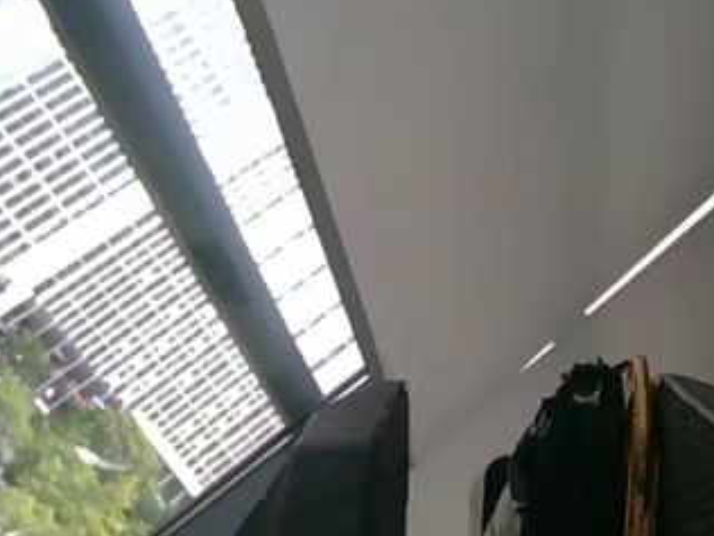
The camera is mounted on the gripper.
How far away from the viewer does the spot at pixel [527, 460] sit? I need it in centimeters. 9.7
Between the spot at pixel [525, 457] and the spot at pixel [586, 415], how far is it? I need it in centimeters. 0.9
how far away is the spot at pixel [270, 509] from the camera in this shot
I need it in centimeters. 7.4
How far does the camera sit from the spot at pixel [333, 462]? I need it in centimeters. 7.7
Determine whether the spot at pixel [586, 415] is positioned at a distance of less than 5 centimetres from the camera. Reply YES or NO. NO
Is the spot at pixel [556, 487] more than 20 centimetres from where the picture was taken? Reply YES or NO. NO
